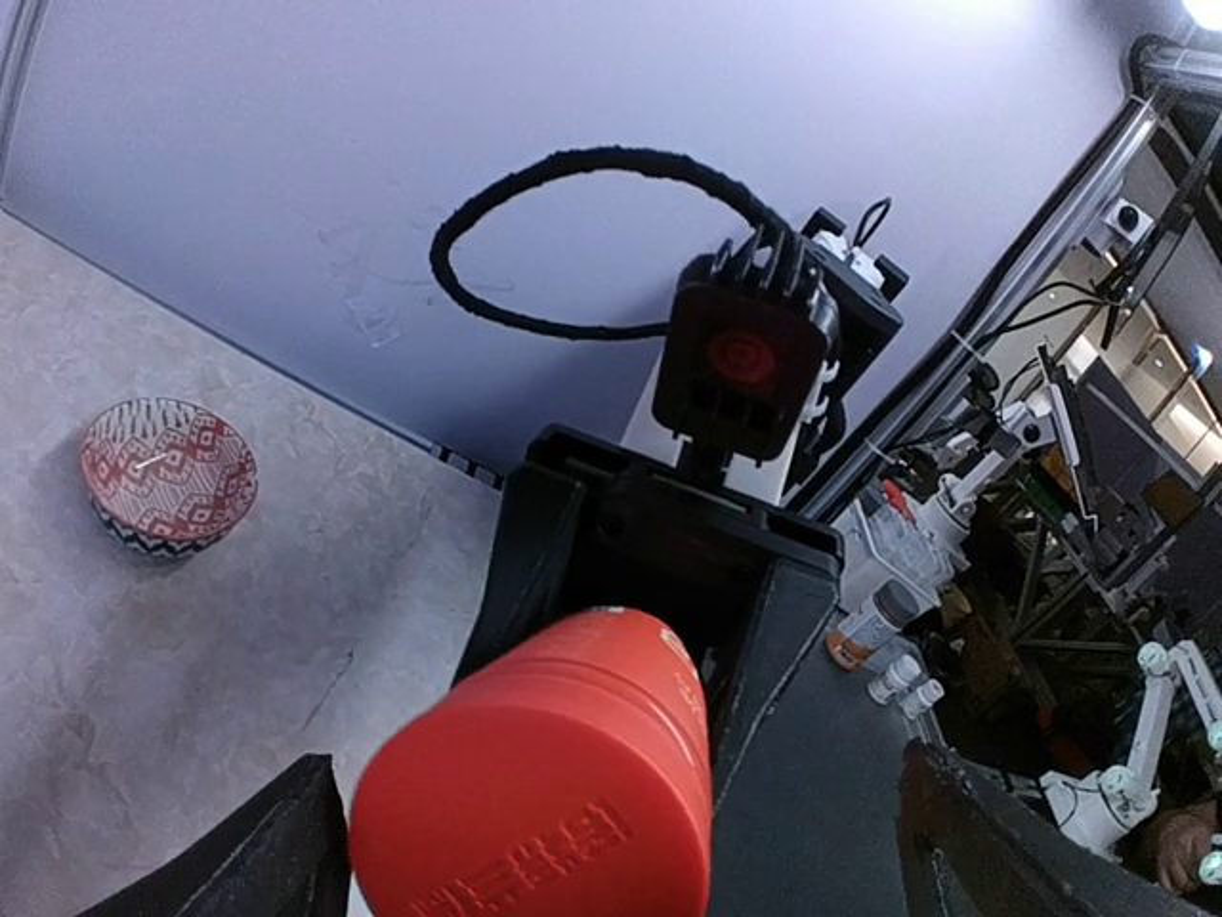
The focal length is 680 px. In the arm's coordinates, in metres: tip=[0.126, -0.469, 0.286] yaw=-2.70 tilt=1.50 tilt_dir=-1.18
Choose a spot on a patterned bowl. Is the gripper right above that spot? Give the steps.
Patterned bowl: pixel (172, 478)
Going straight down, the gripper lands at: (621, 793)
Error right in the image: about -0.183 m
Error up in the image: about 0.271 m
Image right, in the arm's axes = (cos(yaw), sin(yaw)) = (cos(-2.70), sin(-2.70)) = (-0.904, -0.427)
Image up, in the arm's axes = (-sin(yaw), cos(yaw)) = (0.427, -0.904)
Move = error right * image right + error up * image up = -0.183 * (-0.904, -0.427) + 0.271 * (0.427, -0.904) = (0.281, -0.167) m
New position = tip + move = (0.126, -0.469) + (0.281, -0.167) = (0.407, -0.636) m
Length of the move = sqrt(0.281^2 + (-0.167)^2) = 0.327 m
Lined up (within 0.02 m)? 0.327 >= 0.02, so no
